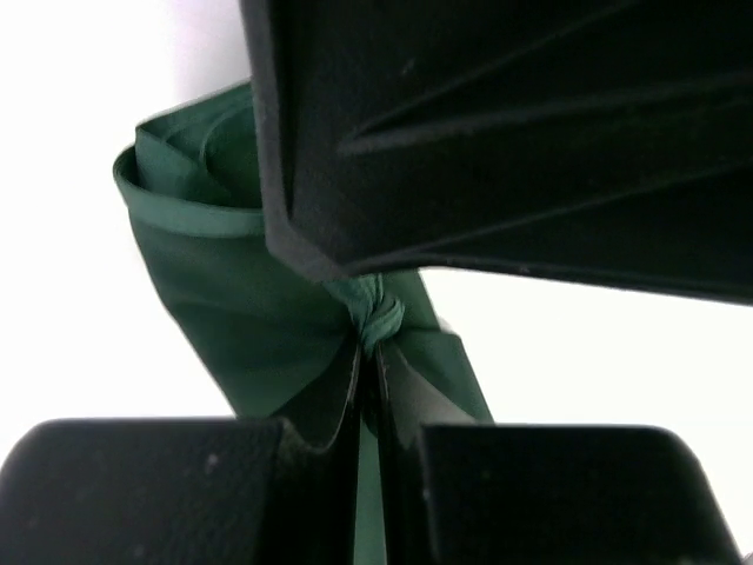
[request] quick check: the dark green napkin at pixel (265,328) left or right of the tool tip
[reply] Left
